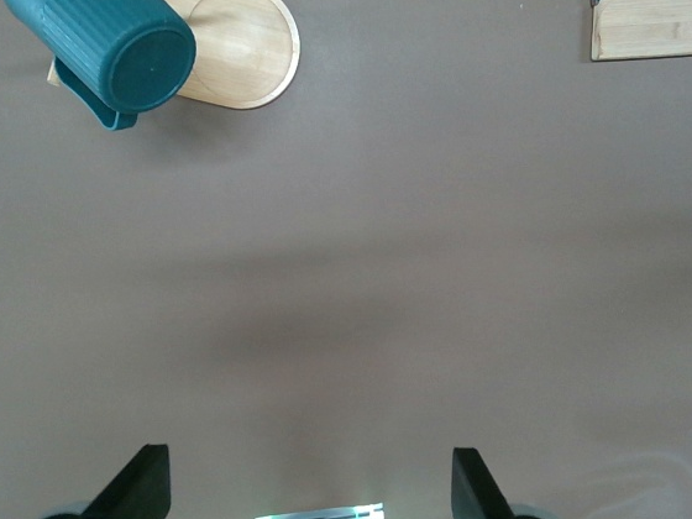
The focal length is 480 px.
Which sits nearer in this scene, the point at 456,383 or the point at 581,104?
the point at 581,104

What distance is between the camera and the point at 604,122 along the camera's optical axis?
0.612 metres

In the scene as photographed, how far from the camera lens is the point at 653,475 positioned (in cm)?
76.7

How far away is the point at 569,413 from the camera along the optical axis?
71.9 cm

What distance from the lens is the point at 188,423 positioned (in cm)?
65.8

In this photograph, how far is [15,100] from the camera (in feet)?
1.760

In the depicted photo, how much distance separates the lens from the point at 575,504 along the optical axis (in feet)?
2.514

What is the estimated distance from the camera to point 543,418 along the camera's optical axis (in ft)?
2.351

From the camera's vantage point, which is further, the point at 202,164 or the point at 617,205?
the point at 617,205

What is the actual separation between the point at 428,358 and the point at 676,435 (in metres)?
0.443

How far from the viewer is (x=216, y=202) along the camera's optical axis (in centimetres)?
58.7

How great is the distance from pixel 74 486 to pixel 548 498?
72.1cm

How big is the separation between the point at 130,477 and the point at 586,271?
66.5 centimetres

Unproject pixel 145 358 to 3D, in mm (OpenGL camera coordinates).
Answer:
(-266, -132, -627)

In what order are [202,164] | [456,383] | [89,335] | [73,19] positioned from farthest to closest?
1. [456,383]
2. [89,335]
3. [202,164]
4. [73,19]

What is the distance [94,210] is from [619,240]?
2.243 feet

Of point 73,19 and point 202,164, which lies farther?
point 202,164

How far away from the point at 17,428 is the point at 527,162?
2.498ft

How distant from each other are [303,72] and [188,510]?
2.076 feet

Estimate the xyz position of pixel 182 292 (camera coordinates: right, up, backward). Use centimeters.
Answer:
(-21.0, -4.2, -61.1)

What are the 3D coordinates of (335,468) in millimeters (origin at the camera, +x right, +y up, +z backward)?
(-16, -312, -702)

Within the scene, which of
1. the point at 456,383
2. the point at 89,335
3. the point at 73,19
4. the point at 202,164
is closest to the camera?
the point at 73,19

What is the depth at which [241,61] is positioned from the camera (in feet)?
1.798
